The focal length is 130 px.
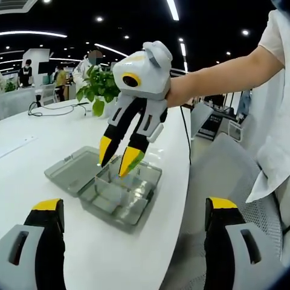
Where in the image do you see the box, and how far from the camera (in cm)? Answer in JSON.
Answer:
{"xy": [118, 195], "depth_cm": 23.2}

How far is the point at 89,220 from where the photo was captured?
0.186m

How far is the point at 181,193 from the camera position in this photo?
29.4 cm

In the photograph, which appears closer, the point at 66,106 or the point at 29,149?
the point at 29,149

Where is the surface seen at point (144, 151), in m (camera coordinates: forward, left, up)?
(0.181, 0.000, -0.009)

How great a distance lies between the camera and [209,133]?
2.773 meters

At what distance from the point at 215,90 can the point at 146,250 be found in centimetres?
33.0

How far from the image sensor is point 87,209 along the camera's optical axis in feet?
0.678

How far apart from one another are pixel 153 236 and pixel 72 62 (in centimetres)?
593.7

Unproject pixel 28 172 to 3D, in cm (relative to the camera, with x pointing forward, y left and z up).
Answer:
(23.1, 31.5, -7.5)

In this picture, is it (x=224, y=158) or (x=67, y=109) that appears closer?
(x=224, y=158)

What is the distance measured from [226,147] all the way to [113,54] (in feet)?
18.805

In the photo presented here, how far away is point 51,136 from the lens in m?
0.414

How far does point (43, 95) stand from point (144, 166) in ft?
9.226

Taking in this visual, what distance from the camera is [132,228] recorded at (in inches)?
7.65

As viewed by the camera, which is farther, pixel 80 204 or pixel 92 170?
pixel 92 170

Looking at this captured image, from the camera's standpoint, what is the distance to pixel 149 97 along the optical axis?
18.3 centimetres

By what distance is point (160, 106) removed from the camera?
0.595 ft
